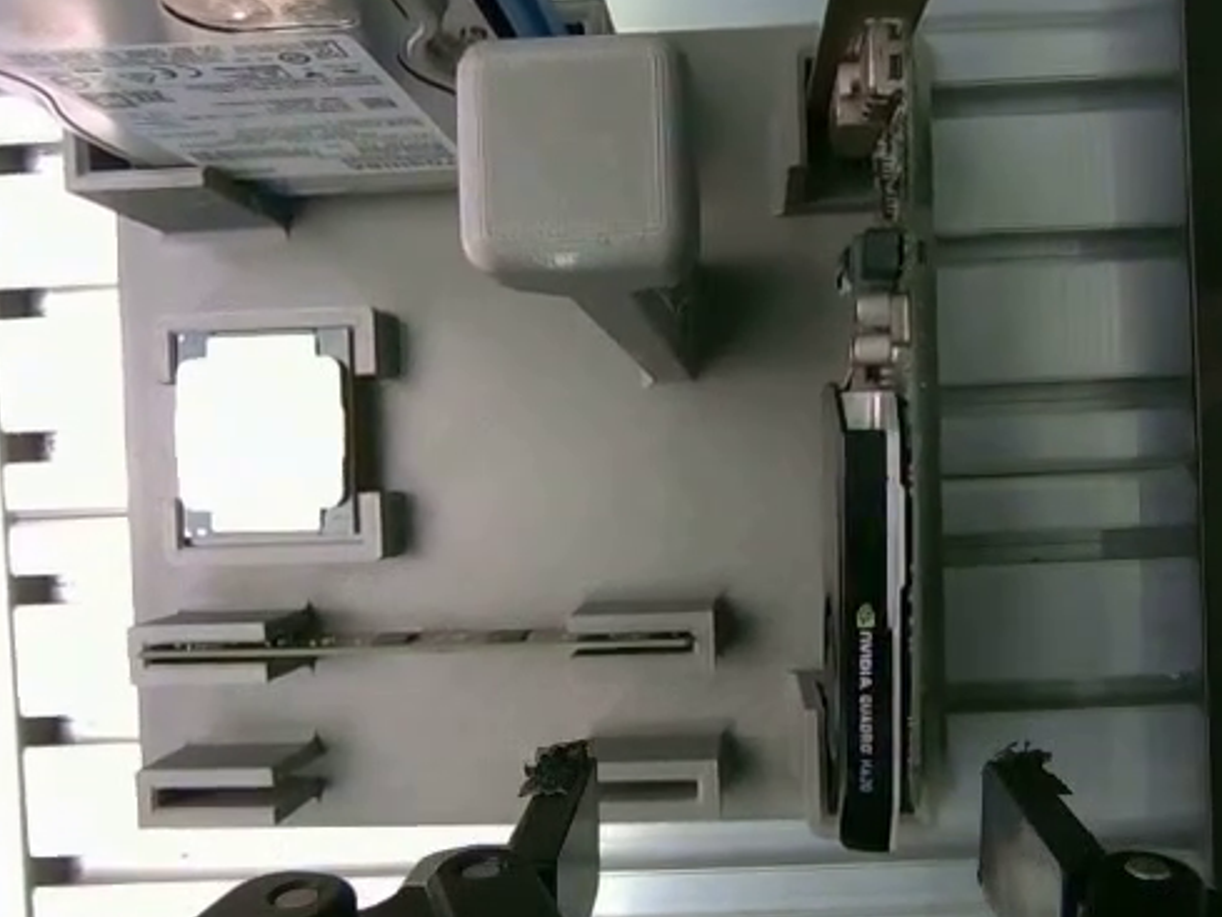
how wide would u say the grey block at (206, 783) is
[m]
It's about 0.02m across.
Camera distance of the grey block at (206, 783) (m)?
About 0.24m from the camera.
